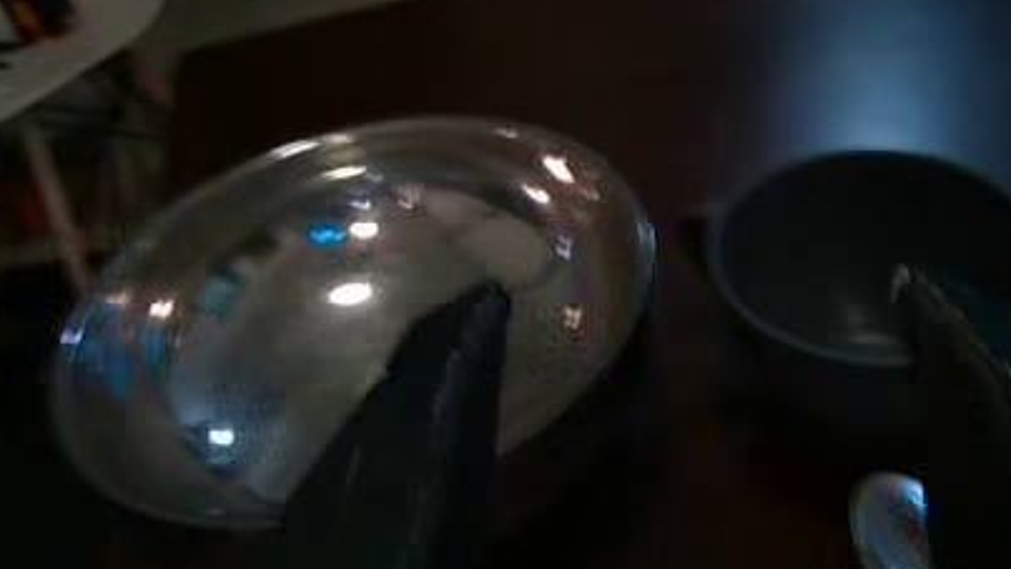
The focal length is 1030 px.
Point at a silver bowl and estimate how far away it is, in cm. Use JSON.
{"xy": [242, 327], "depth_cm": 33.4}
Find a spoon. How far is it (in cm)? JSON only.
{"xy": [889, 502], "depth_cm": 28.4}
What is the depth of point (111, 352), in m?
0.31
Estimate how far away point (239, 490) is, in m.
0.29
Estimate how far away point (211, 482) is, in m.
0.29
